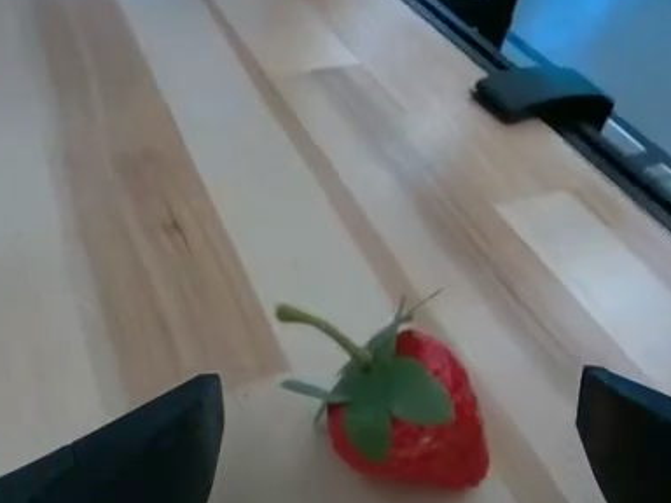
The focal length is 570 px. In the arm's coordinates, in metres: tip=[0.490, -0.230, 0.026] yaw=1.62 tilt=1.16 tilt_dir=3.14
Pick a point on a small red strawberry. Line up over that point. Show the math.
Small red strawberry: pixel (418, 440)
Spot straight below the gripper: (397, 396)
Offset right in the image ≈ 0.004 m
Offset up in the image ≈ -0.009 m
Image right, in the arm's axes = (cos(yaw), sin(yaw)) = (cos(1.62), sin(1.62)) = (-0.049, 0.999)
Image up, in the arm's axes = (-sin(yaw), cos(yaw)) = (-0.999, -0.049)
Move = offset right * image right + offset up * image up = 0.004 * (-0.049, 0.999) + (-0.009) * (-0.999, -0.049) = (0.009, 0.004) m
Goal = tip + move = (0.490, -0.230) + (0.009, 0.004) = (0.499, -0.226) m
Length of the move = sqrt(0.009^2 + 0.004^2) = 0.010 m
Lined up to begin with (within 0.02 m)? 0.010 < 0.02, so yes
